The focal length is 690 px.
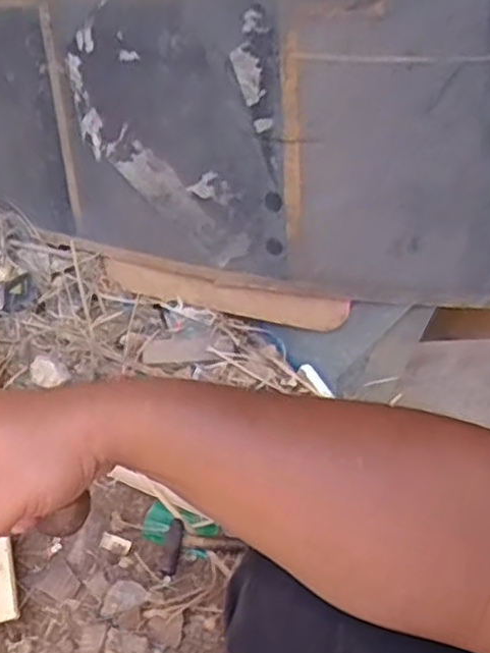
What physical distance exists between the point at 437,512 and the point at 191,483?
0.394 feet

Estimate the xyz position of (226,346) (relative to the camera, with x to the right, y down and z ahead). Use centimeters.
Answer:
(-3.0, 3.5, 109.8)

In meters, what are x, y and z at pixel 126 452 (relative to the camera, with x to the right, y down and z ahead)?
(-0.061, 0.065, 0.345)

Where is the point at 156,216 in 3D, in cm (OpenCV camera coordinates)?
(-13.9, -16.3, 109.9)

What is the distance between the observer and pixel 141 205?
3.639 ft

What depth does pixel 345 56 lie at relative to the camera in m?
0.860

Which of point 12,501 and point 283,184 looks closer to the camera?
point 12,501

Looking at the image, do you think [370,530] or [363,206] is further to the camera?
[363,206]

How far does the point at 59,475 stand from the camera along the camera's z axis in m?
0.333

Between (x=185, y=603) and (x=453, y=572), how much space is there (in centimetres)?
57.9

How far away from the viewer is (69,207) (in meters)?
1.226

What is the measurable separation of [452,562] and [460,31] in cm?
73.1

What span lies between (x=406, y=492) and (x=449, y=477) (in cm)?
2.2

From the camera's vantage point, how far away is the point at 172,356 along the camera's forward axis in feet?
3.582

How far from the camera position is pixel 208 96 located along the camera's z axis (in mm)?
961

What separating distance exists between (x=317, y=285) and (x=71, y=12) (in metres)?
0.526

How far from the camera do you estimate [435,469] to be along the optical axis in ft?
1.108

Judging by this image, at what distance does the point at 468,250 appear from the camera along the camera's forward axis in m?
0.927

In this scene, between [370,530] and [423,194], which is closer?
[370,530]

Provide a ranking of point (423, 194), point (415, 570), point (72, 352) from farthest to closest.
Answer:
1. point (72, 352)
2. point (423, 194)
3. point (415, 570)

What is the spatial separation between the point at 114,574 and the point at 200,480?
581 millimetres

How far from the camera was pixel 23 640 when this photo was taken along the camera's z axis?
0.778m

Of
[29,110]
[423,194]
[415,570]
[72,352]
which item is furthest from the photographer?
[29,110]
